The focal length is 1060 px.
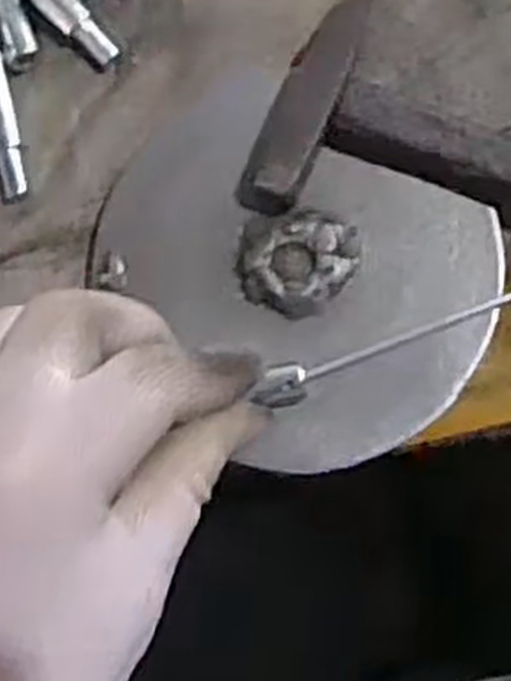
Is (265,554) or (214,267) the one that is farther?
(265,554)

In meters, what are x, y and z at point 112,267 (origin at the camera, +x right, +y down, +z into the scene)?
(-0.046, -0.024, 0.341)

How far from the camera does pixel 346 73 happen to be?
1.076 feet

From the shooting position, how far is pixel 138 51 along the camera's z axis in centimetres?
35.6

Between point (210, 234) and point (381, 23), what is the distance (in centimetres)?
9.2

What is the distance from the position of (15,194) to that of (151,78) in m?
0.060

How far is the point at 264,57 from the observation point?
1.152ft

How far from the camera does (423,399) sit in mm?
329

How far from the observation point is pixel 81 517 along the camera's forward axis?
27.7cm

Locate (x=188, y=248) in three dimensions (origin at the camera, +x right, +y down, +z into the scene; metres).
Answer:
(-0.021, -0.030, 0.339)

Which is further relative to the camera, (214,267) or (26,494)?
(214,267)

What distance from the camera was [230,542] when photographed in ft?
1.759

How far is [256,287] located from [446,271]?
0.060 m

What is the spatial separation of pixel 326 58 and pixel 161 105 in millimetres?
60

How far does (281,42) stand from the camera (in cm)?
35.1

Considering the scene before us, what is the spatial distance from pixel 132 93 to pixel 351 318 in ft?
0.354

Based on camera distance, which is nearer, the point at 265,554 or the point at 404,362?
the point at 404,362

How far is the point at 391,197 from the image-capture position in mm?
335

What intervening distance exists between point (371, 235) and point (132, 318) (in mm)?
82

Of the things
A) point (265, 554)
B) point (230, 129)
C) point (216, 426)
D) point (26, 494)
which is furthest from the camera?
point (265, 554)

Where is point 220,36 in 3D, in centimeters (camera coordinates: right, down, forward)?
(-1.2, -10.3, 35.3)

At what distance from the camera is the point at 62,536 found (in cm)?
27.4

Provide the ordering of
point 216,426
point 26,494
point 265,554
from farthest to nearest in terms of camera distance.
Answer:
point 265,554 → point 216,426 → point 26,494
